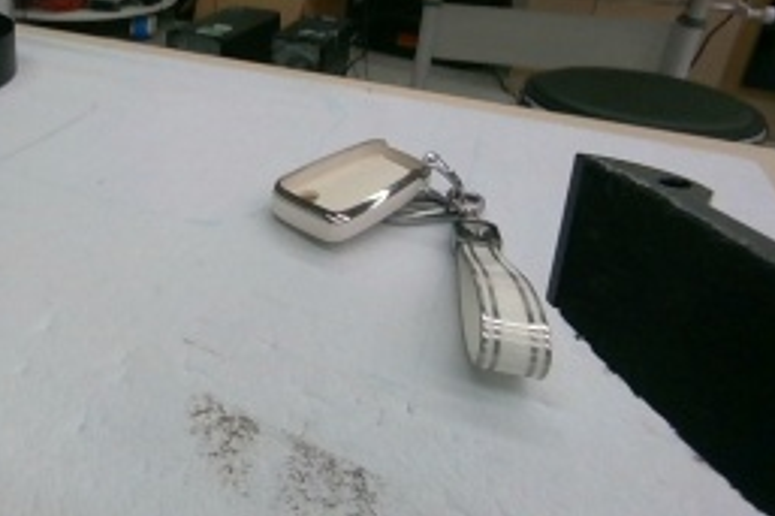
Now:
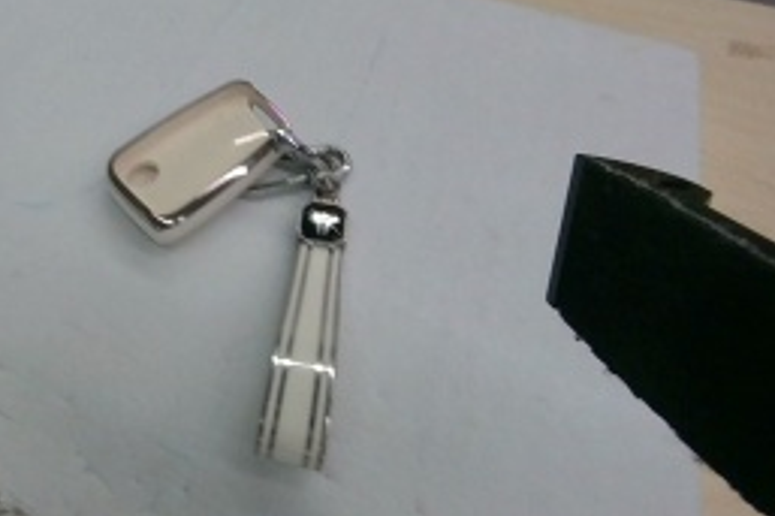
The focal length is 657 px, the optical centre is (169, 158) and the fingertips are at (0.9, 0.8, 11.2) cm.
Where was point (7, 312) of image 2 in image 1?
[196, 286]
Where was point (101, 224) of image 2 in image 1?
[269, 235]
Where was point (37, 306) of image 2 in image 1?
[224, 283]
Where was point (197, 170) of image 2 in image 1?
[355, 190]
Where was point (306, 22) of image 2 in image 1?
[408, 130]
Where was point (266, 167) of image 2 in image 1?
[412, 195]
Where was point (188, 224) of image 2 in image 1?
[355, 226]
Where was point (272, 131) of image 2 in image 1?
[416, 165]
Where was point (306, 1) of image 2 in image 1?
[404, 119]
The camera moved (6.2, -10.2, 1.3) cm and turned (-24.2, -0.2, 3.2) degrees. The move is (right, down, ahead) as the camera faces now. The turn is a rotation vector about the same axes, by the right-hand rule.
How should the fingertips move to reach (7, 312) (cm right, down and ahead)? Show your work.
Same point in image 1: (196, 286)
Lens distortion: small
With the camera's turn undone = (196, 286) rotated by (24.2, 0.2, -3.2) degrees = (198, 3)
Disparity in y = 3 - 312 = -309 px
Pixels from centre = 3 - 158 = -155 px
Depth = (focal length * move down - pixels from centre * move ahead) / disparity = (657 * (-10.2) - (-155) * 1.3) / (-309) = (-6701.4 - (-201.5)) / (-309) = -6499.9 / (-309) = 21.0 cm
Right of the camera = (x - centre x) * depth / focal length = (7 - 169) * 21.0 / 657 = -5.2 cm
Down from the camera = (y - centre y) * depth / focal length = (312 - 158) * 21.0 / 657 = 4.9 cm
Offset = (right, down, depth) - fingertips = (-5.2, 4.9, 21.0) - (0.9, 0.8, 11.2) = (-6.1, 4.1, 9.8) cm
Is that point where the fingertips would close? no
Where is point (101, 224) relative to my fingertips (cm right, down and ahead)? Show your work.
Same point in image 1: (269, 235)
Lens distortion: small
With the camera's turn undone = (269, 235) rotated by (24.2, 0.2, -3.2) degrees = (272, -55)
Disparity in y = -55 - 224 = -279 px
Pixels from centre = -55 - 158 = -213 px
Depth = (focal length * move down - pixels from centre * move ahead) / disparity = (657 * (-10.2) - (-213) * 1.3) / (-279) = (-6701.4 - (-276.9)) / (-279) = -6424.5 / (-279) = 23.0 cm
Right of the camera = (x - centre x) * depth / focal length = (101 - 169) * 23.0 / 657 = -2.4 cm
Down from the camera = (y - centre y) * depth / focal length = (224 - 158) * 23.0 / 657 = 2.3 cm
Offset = (right, down, depth) - fingertips = (-2.4, 2.3, 23.0) - (0.9, 0.8, 11.2) = (-3.3, 1.5, 11.8) cm
Is that point where the fingertips would close? no
